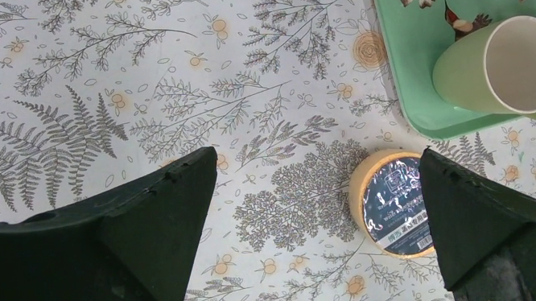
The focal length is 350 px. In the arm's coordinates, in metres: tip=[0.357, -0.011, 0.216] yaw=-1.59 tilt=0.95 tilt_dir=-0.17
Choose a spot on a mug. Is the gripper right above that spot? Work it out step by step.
Mug: at (500, 68)
Where the gripper would land: (278, 143)
Gap right in the picture ≈ 0.217 m
Gap up in the picture ≈ 0.074 m
Picture right, in the arm's axes = (cos(yaw), sin(yaw)) = (cos(-1.59), sin(-1.59)) = (-0.019, -1.000)
Picture up, in the arm's axes = (-sin(yaw), cos(yaw)) = (1.000, -0.019)
Move = gap right × picture right + gap up × picture up = 0.217 × (-0.019, -1.000) + 0.074 × (1.000, -0.019) = (0.070, -0.218) m
Target = tip + move = (0.357, -0.011) + (0.070, -0.218) = (0.427, -0.229) m
Distance to move = √(0.070² + (-0.218)²) = 0.229 m
Lined up (within 0.02 m)? 0.229 ≥ 0.02, so no
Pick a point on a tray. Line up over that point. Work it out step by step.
Tray: at (419, 35)
Where the gripper would land: (278, 143)
Gap right in the picture ≈ 0.152 m
Gap up in the picture ≈ 0.116 m
Picture right, in the arm's axes = (cos(yaw), sin(yaw)) = (cos(-1.59), sin(-1.59)) = (-0.019, -1.000)
Picture up, in the arm's axes = (-sin(yaw), cos(yaw)) = (1.000, -0.019)
Move = gap right × picture right + gap up × picture up = 0.152 × (-0.019, -1.000) + 0.116 × (1.000, -0.019) = (0.113, -0.154) m
Target = tip + move = (0.357, -0.011) + (0.113, -0.154) = (0.470, -0.165) m
Distance to move = √(0.113² + (-0.154)²) = 0.191 m
Lined up to begin with (within 0.02 m)? 0.191 ≥ 0.02, so no
